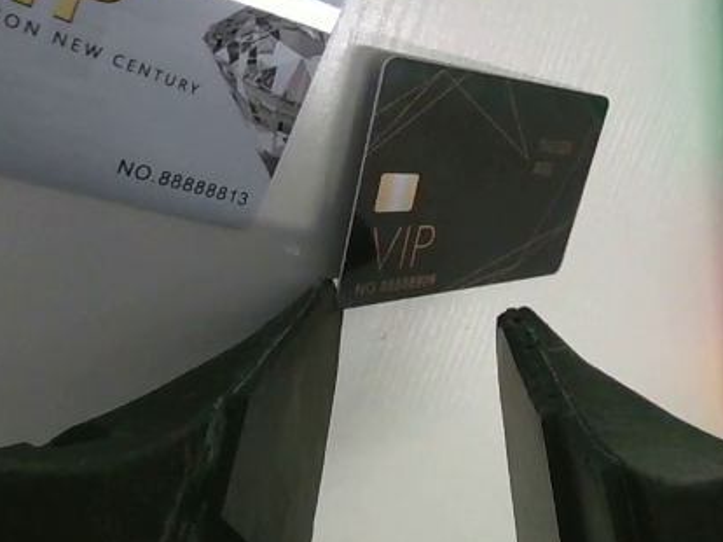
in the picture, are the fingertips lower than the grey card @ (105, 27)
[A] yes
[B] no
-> A
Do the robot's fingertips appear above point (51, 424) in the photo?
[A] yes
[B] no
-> A
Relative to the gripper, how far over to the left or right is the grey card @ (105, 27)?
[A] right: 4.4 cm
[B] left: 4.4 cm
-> B
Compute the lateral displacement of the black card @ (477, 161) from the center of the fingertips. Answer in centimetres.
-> right: 1.5 cm
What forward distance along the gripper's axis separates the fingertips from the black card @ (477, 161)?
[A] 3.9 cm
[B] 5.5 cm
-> A
